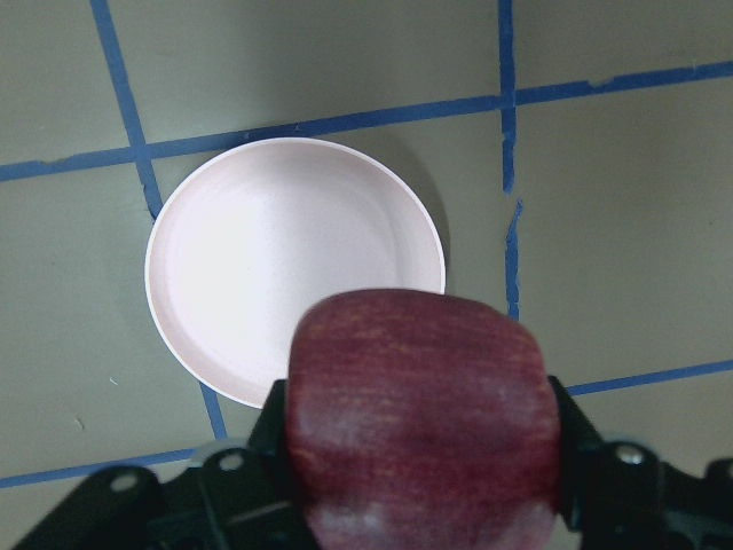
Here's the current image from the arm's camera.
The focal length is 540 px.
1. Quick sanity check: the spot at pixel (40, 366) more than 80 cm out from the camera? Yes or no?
no
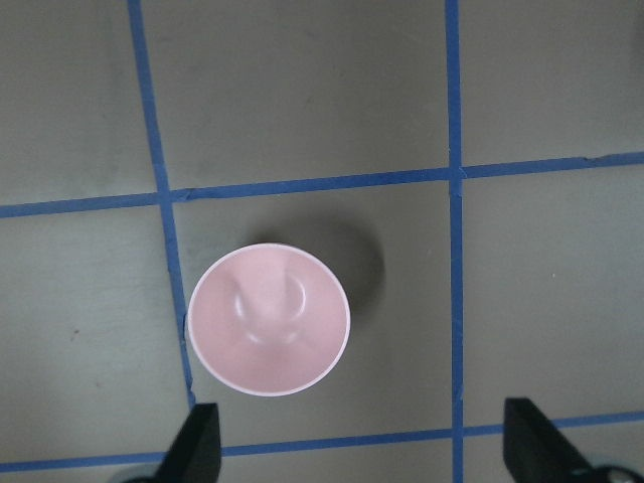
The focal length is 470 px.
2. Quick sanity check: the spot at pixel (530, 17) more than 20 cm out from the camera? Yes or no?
yes
